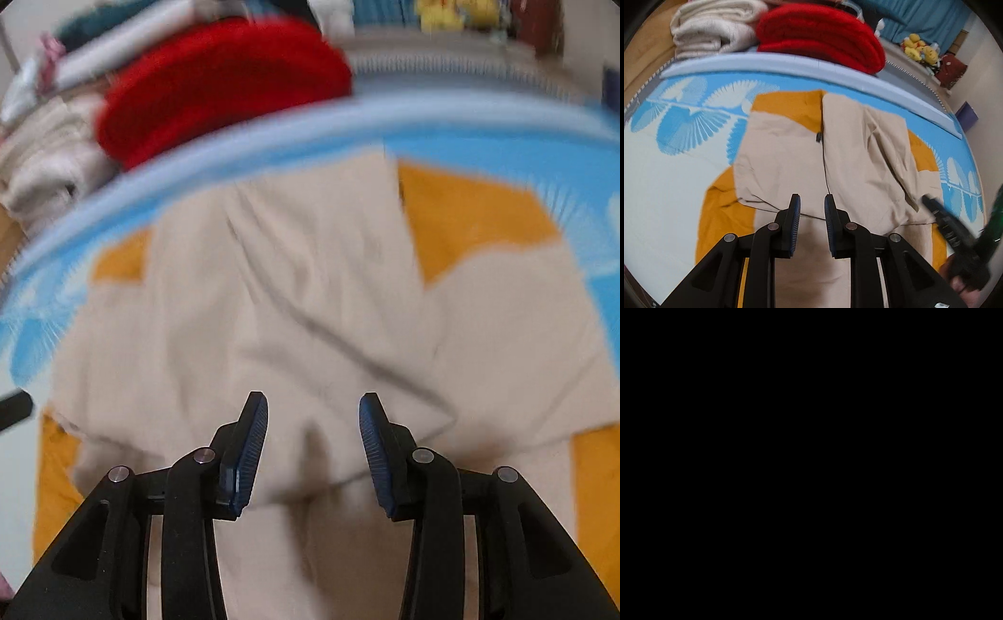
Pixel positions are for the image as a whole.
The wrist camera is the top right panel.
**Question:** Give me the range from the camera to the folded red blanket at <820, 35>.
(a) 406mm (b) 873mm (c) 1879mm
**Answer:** (a) 406mm

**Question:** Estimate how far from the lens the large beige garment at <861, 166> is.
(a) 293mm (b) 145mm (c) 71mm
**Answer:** (a) 293mm

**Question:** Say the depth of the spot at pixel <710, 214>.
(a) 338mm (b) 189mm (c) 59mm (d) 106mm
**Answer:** (b) 189mm

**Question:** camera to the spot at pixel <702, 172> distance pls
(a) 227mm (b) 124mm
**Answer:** (a) 227mm

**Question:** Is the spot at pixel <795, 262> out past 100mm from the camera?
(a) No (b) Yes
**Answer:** (b) Yes

